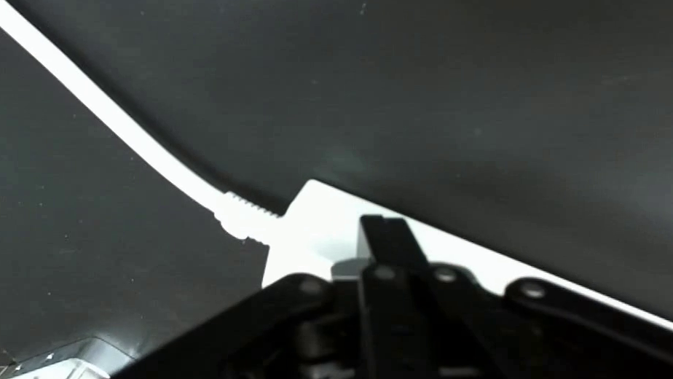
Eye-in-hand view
Estimate how far from the lens the spot at (136, 200) is. Measure in cm.
=> ~26.4 centimetres.
Could you work out the distance between the strip at (309, 216) and the spot at (307, 364)? Measure in cm.
=> ~9.1 centimetres.
Could you work out the distance between the spot at (188, 275) and the spot at (136, 200)? Measure in cm.
=> ~5.2 centimetres.
What depth does the camera see the spot at (604, 41) at? Measure in cm.
=> ~15.9 centimetres.
depth of the strip at (309, 216)
Measure in cm.
=> ~20.9 centimetres.
The spot at (307, 364) is less than 6 centimetres from camera, true?
=> No.
